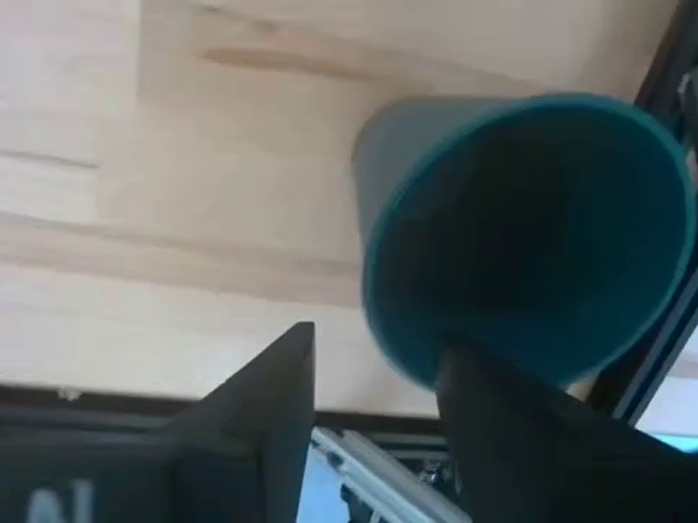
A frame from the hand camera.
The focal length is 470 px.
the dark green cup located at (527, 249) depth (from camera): 17 cm
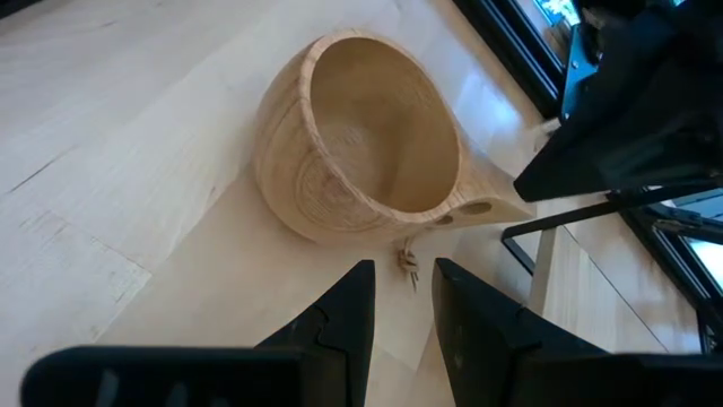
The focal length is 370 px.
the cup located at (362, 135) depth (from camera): 21 cm
